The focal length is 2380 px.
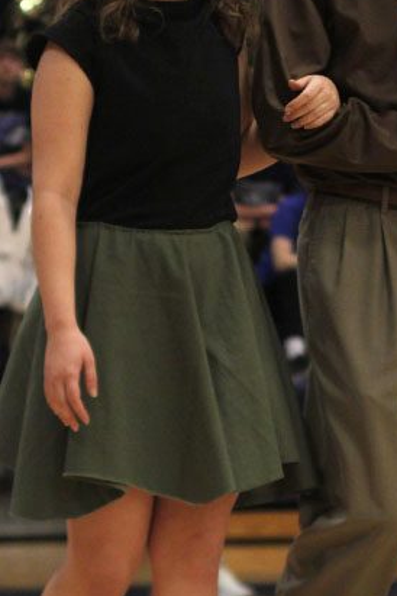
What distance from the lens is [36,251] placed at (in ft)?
10.7

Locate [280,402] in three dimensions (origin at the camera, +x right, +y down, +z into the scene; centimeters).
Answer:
(12, 15, 337)

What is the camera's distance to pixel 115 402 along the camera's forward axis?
3249mm

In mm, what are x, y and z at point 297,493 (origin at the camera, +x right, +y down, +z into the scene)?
(143, 281, 3418)

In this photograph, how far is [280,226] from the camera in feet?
29.7

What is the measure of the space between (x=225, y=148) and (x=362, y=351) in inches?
13.8

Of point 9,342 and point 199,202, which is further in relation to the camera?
point 9,342

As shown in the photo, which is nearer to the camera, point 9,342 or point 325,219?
point 325,219

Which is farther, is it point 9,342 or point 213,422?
point 9,342

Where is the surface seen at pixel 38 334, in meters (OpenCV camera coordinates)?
(-0.22, 0.05, 3.33)

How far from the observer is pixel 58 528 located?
858cm

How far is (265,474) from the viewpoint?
10.8ft

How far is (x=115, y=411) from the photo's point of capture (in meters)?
3.24

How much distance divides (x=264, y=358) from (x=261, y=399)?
0.07 metres

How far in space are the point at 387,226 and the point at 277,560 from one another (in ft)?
15.4

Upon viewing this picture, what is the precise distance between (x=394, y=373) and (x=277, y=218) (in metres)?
5.74

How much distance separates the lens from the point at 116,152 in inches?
131

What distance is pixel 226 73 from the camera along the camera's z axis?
3441 millimetres

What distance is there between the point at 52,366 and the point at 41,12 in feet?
22.2

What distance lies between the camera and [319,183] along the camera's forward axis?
11.5ft

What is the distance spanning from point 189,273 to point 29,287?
536 cm
